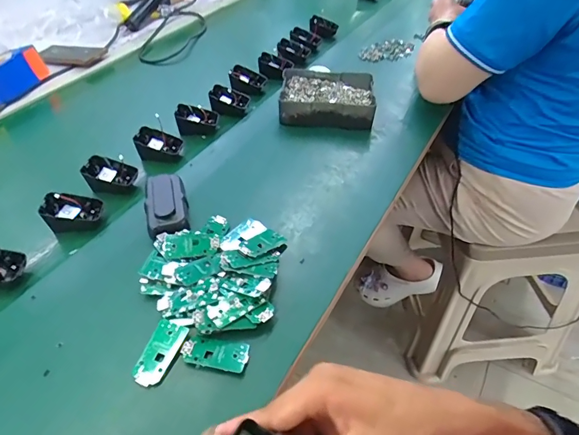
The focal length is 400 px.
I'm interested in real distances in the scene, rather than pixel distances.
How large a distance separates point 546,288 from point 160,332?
132.1 centimetres

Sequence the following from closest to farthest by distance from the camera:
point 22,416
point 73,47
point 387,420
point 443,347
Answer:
point 387,420
point 22,416
point 73,47
point 443,347

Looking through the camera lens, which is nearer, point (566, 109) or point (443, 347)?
point (566, 109)

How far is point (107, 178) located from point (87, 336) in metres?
0.250

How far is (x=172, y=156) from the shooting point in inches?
24.87

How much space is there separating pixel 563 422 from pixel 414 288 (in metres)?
0.830

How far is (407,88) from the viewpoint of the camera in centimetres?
79.7

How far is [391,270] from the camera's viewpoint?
1.079 metres

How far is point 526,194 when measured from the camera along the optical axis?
0.723 meters

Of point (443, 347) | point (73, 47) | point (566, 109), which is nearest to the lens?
point (566, 109)

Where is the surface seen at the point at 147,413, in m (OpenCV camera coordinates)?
(-0.126, 0.174, 0.359)

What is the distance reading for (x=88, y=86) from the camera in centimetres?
89.5

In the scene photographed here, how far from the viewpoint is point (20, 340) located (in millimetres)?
407

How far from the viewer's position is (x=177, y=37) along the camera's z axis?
1.018 m

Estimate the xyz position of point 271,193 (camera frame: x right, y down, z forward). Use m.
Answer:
(-0.025, -0.033, 0.561)

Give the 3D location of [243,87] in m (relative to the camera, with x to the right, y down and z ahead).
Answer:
(-0.088, -0.252, 0.782)

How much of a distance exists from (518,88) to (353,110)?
0.880 feet

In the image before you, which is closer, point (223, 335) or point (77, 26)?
point (223, 335)

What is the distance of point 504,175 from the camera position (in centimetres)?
72.4

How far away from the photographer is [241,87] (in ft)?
2.570

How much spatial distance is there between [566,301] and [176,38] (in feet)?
3.692

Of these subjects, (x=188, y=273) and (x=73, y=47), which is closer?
(x=188, y=273)

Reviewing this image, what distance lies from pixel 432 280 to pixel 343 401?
0.927m
